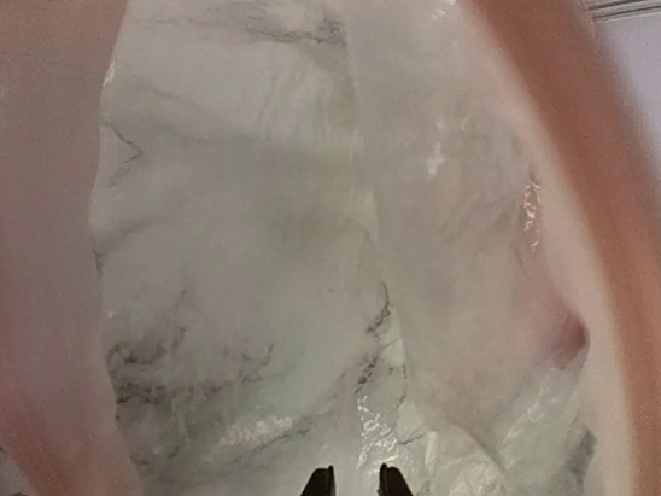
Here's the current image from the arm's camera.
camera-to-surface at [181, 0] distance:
9.4 centimeters
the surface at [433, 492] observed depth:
17.2 centimeters
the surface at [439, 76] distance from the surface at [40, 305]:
18.3 centimeters
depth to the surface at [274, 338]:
11.5 centimeters
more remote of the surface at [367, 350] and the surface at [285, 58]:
the surface at [367, 350]
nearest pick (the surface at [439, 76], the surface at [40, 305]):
the surface at [40, 305]
